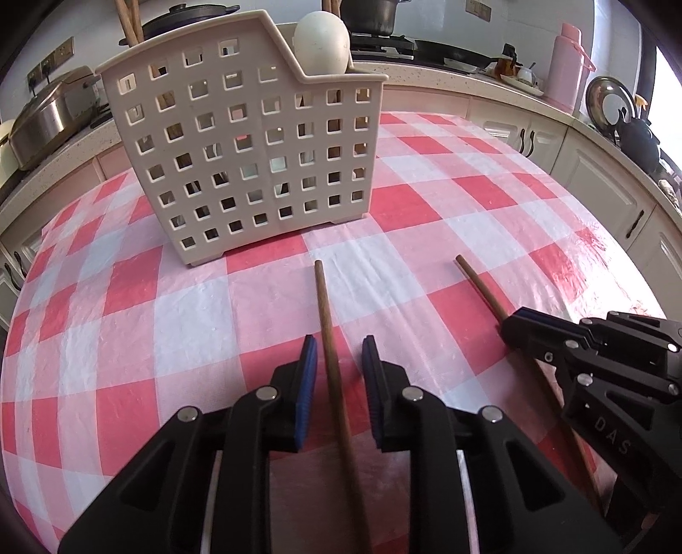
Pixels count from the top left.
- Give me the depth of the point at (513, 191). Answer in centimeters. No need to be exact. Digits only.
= 24
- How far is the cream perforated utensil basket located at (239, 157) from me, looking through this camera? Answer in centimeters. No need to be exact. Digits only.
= 12
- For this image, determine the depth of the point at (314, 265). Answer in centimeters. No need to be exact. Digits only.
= 17
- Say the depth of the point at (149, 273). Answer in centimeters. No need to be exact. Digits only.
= 16
